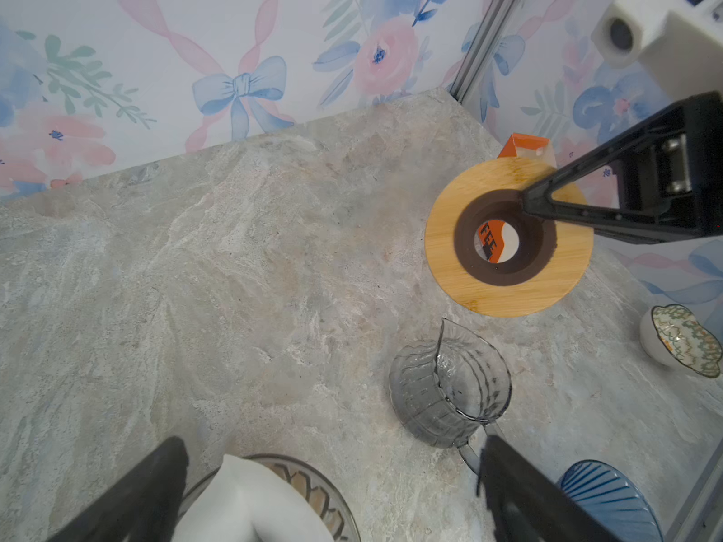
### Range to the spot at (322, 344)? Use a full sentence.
Relative to the camera, the spot at (322, 344) sits at a depth of 365 mm.

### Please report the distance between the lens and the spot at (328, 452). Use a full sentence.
Along the camera's viewing axis, the spot at (328, 452) is 314 mm out.

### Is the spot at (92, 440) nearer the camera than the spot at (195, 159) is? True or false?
True.

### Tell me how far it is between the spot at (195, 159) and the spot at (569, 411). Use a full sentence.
The distance separating the spot at (195, 159) and the spot at (569, 411) is roughly 613 mm.

